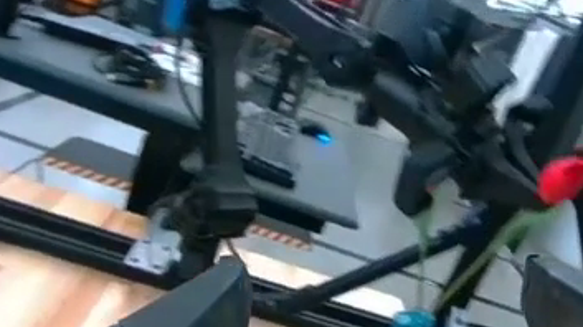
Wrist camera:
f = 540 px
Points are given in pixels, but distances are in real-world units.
### Can you estimate how far the spot at pixel (309, 215) is from the spot at pixel (96, 4)?
Approximately 4.921 metres

### Which is farther out, the spot at pixel (197, 187) or the spot at pixel (281, 172)?
The spot at pixel (281, 172)

### By how much does the camera's distance to the spot at pixel (309, 215) exceed its distance to the spot at pixel (78, 197)?
Approximately 0.167 metres

### Using depth, how far is the spot at pixel (281, 172) from the spot at pixel (78, 197)?
Approximately 0.369 metres

### Determine whether the spot at pixel (316, 208) or the spot at pixel (573, 106) is closer to the camera.
The spot at pixel (573, 106)

### How much distance separates the camera from the spot at pixel (96, 4)?
Approximately 5.295 metres

